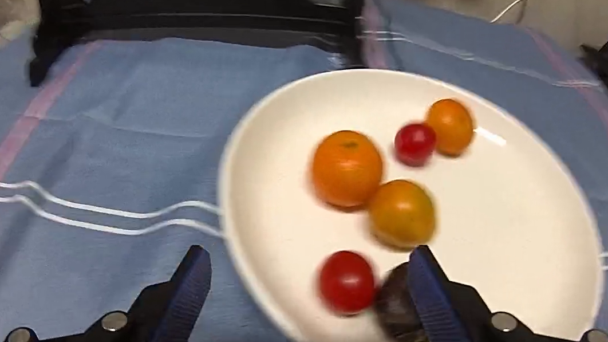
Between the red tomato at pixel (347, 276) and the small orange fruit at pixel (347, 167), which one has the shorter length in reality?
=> the red tomato
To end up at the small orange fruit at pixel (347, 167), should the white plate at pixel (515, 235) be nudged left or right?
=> left
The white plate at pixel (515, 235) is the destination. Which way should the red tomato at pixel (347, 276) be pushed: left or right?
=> right
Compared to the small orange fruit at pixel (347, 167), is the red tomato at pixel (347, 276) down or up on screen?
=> down
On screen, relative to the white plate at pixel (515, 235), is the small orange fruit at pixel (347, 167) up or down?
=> up
